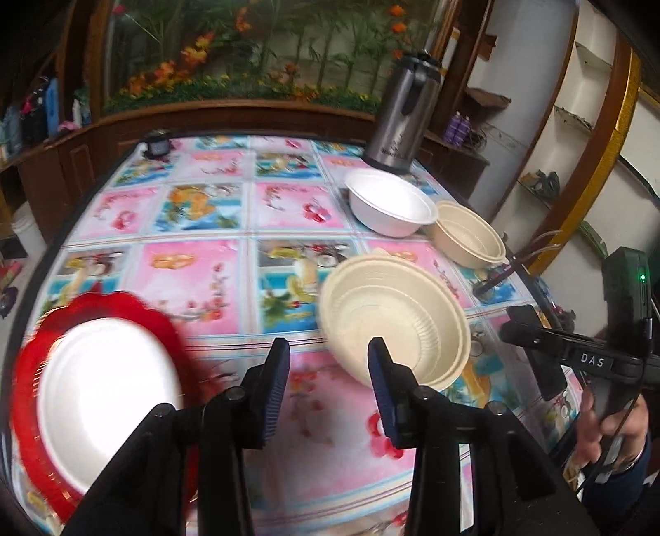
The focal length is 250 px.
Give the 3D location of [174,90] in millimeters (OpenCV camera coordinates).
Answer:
(-755, -914, 800)

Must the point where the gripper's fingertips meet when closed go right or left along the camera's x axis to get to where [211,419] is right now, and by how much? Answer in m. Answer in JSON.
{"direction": "left", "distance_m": 0.036}

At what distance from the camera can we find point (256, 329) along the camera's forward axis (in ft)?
0.730

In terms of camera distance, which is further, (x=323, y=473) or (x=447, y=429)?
(x=323, y=473)

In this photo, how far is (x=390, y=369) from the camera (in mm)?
93

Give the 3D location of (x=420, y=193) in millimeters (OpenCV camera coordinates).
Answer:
(154, -144, 396)

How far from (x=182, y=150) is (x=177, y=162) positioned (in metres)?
0.068

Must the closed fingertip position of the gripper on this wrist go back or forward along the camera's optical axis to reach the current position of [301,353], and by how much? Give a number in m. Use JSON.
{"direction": "forward", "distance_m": 0.086}

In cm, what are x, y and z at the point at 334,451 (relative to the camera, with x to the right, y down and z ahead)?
(0.4, 13.4, 16.3)

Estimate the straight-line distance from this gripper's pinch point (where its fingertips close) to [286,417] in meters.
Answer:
0.093

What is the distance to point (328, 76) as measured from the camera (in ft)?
3.351

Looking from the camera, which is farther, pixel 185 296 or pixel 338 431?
pixel 185 296

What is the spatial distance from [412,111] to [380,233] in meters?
0.299

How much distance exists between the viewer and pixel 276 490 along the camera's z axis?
0.131 m

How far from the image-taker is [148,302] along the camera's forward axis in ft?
0.682

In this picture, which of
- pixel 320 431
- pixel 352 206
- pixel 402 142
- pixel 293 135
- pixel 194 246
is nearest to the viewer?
pixel 320 431

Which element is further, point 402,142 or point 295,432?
point 402,142

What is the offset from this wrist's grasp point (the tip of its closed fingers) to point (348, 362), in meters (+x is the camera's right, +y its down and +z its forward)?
(0.014, 0.027, 0.047)

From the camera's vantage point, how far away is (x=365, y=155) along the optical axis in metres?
0.565

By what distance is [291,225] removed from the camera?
33.3 cm

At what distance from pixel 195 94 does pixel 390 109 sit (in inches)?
40.67

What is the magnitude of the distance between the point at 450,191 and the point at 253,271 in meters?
0.568

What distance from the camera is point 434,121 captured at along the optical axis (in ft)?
4.385

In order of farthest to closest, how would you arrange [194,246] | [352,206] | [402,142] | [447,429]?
[402,142], [352,206], [194,246], [447,429]

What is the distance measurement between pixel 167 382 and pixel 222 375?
64 millimetres

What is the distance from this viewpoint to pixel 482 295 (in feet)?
1.081

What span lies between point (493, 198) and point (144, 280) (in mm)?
1849
